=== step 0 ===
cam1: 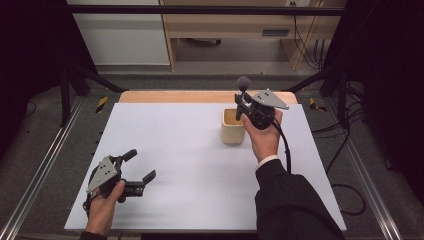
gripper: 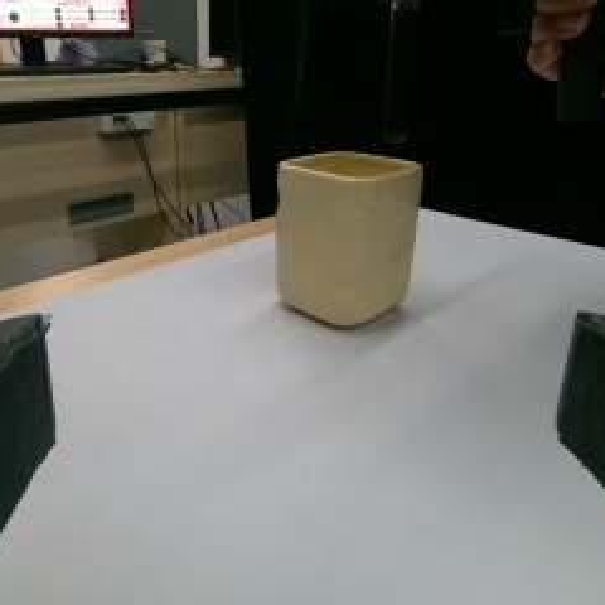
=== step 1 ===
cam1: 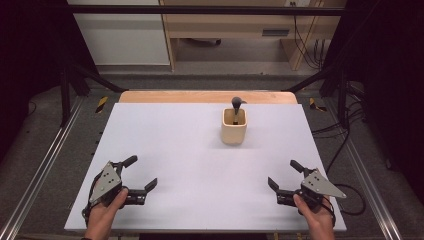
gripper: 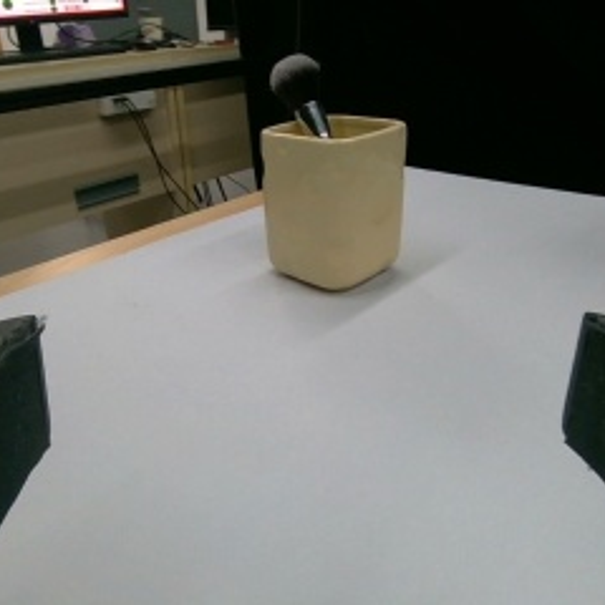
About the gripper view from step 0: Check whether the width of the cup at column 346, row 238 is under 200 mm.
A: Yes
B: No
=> A
